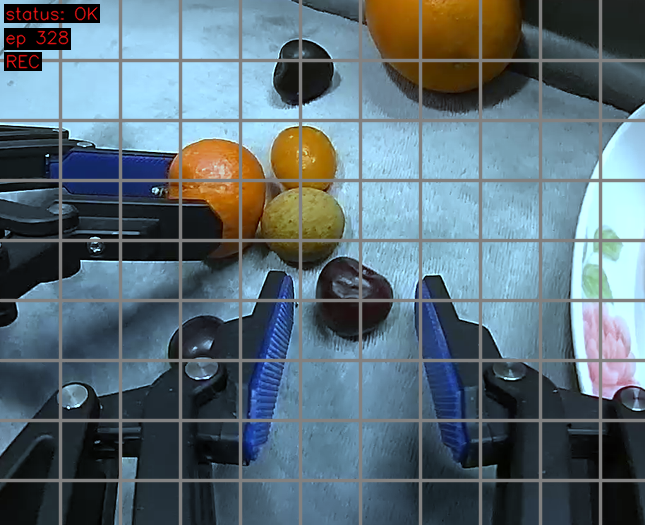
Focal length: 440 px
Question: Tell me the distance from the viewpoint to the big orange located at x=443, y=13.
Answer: ~0.128m

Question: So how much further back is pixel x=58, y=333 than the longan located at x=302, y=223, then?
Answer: ~0.022m

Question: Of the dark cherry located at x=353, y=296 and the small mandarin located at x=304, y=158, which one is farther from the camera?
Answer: The small mandarin

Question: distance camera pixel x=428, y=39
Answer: ~0.135m

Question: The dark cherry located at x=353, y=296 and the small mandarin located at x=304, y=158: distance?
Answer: ~0.053m

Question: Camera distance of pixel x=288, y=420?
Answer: ~0.129m

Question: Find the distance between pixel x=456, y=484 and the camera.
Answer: ~0.110m

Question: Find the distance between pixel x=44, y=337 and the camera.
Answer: ~0.159m

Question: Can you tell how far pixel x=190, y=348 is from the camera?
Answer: ~0.127m

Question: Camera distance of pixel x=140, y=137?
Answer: ~0.196m

